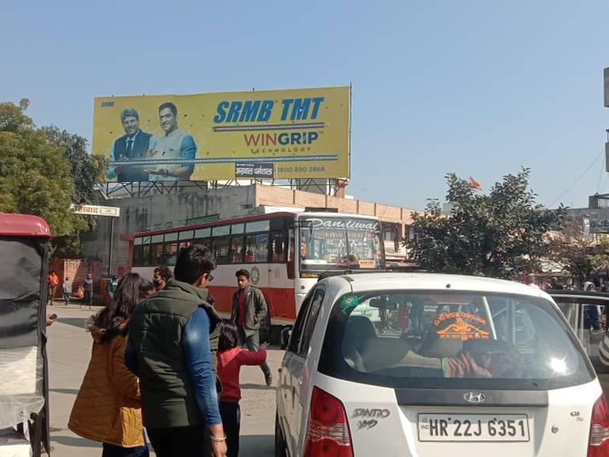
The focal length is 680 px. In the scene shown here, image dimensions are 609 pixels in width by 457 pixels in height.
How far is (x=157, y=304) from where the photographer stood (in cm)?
338

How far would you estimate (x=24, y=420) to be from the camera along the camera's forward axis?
14.1ft

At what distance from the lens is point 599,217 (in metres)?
30.7

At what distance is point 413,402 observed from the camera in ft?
10.4

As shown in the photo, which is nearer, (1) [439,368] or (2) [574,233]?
(1) [439,368]

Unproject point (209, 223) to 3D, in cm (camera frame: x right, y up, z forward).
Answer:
(-287, 15, 2034)

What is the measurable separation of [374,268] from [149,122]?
2351 cm

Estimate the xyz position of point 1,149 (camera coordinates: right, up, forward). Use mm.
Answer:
(-12378, 3228, 27750)

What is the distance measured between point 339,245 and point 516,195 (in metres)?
4.33

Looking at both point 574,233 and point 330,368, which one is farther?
point 574,233

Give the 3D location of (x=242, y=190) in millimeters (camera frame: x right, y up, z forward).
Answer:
(-3013, 1839, 32653)

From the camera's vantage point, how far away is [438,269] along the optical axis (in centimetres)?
1630

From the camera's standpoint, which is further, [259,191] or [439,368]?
[259,191]

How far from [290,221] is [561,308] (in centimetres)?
1110

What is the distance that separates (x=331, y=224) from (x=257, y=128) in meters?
19.9

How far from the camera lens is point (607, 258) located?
70.2ft

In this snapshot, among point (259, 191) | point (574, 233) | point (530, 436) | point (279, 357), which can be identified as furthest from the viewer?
point (259, 191)

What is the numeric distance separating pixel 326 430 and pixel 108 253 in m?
34.9

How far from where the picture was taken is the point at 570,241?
25.2 meters

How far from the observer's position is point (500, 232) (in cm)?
1548

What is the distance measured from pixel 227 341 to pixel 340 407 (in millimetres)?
1946

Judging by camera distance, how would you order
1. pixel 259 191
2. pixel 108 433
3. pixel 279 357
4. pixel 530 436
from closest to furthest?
1. pixel 530 436
2. pixel 108 433
3. pixel 279 357
4. pixel 259 191

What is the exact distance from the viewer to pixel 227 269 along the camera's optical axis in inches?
740
